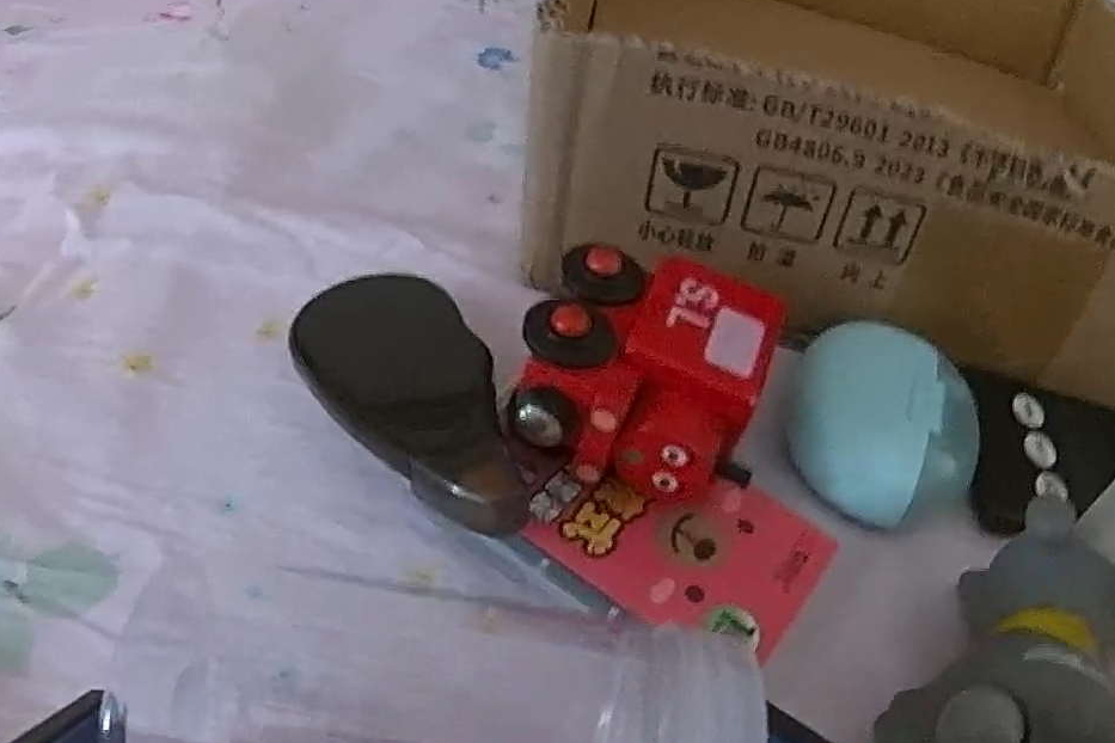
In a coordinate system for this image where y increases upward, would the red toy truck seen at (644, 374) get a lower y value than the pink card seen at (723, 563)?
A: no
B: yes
A
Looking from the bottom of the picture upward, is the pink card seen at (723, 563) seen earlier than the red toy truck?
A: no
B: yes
B
